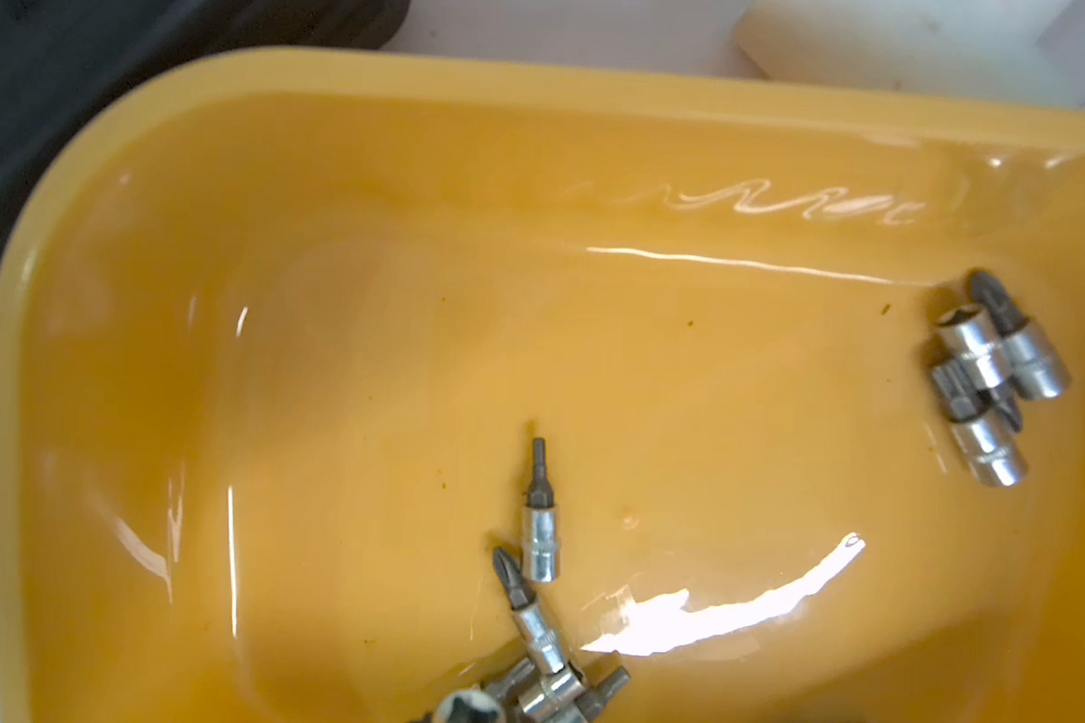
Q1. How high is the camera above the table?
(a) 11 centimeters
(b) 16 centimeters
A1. (b) 16 centimeters

